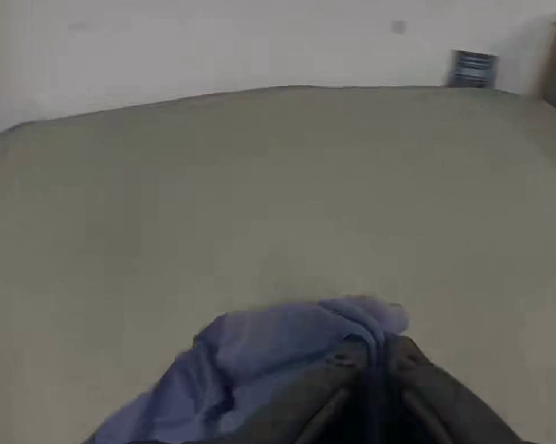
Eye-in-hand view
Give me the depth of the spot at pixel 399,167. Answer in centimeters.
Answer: 55.5
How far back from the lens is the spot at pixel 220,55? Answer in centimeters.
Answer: 86.0
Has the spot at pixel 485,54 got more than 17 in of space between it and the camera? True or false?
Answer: True
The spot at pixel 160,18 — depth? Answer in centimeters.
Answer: 78.1
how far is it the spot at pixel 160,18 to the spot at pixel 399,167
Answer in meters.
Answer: 0.773
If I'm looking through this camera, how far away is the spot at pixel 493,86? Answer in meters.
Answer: 0.916
